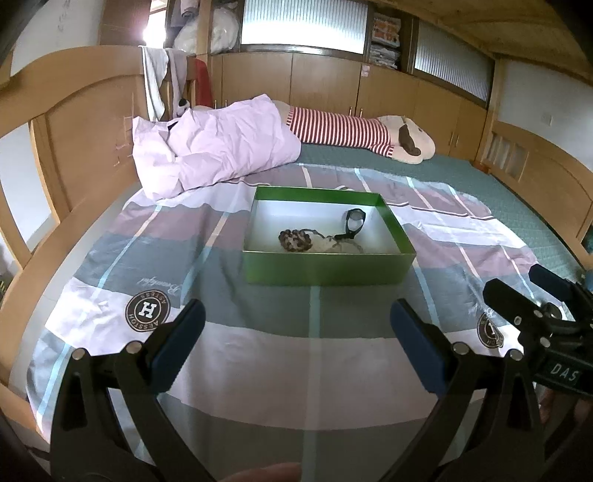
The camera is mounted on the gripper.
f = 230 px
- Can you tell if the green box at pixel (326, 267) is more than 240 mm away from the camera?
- Yep.
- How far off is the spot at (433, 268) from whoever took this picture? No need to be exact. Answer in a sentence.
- The range from the camera to the spot at (433, 268) is 408 mm.
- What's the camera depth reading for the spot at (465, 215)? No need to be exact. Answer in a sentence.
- The spot at (465, 215) has a depth from the camera of 608 mm.
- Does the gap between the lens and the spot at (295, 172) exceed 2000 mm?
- Nope.
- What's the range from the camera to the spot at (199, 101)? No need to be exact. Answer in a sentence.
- In this image, the depth of the spot at (199, 101) is roughly 926 mm.
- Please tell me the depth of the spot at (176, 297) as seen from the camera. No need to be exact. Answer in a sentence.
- The spot at (176, 297) lies at roughly 316 mm from the camera.
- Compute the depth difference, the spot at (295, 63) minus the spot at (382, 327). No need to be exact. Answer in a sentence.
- Seen from the camera, the spot at (295, 63) lies further off than the spot at (382, 327) by about 663 mm.
